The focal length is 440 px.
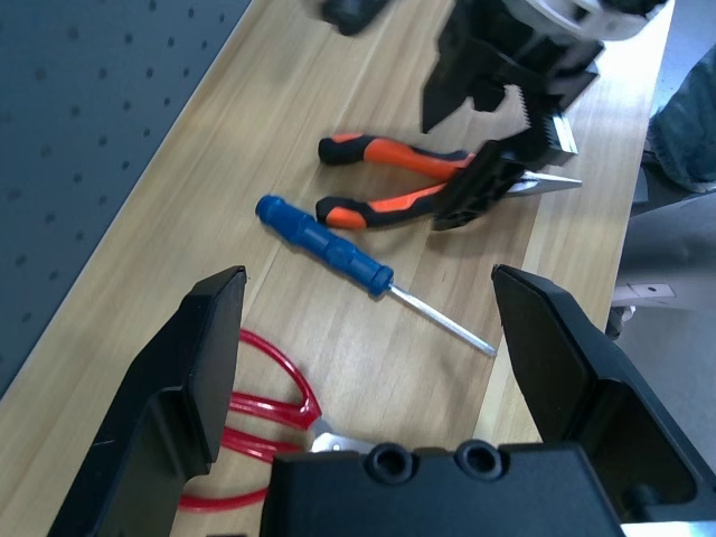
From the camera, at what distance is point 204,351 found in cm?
8.9

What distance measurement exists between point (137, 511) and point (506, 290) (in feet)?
0.319

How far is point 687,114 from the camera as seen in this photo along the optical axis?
3.058 feet

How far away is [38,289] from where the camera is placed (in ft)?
0.768

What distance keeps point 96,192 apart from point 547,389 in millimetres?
252

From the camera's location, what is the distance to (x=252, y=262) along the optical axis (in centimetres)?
26.5

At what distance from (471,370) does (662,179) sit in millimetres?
1110

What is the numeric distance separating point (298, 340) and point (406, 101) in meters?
0.177

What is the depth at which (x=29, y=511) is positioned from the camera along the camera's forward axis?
8.70 inches

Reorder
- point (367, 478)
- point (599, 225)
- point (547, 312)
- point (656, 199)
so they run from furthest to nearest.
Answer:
point (656, 199) → point (599, 225) → point (547, 312) → point (367, 478)

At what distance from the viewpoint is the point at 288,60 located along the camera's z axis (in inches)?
12.23

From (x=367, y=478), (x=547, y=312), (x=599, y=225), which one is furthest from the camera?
(x=599, y=225)

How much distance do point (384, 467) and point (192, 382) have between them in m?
0.040

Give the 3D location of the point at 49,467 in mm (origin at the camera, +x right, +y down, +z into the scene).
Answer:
(-160, 102, 228)

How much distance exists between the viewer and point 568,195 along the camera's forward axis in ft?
0.922

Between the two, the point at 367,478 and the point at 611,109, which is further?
the point at 611,109

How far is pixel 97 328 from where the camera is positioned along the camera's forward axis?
25.2 cm

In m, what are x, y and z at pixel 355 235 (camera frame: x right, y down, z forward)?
(-0.001, -0.022, 0.272)

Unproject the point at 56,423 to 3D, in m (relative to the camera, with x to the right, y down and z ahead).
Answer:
(-0.161, 0.082, 0.236)

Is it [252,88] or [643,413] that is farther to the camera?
[252,88]

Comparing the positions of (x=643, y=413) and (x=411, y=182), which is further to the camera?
(x=411, y=182)

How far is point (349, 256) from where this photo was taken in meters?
0.253

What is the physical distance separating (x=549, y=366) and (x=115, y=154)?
0.253 m
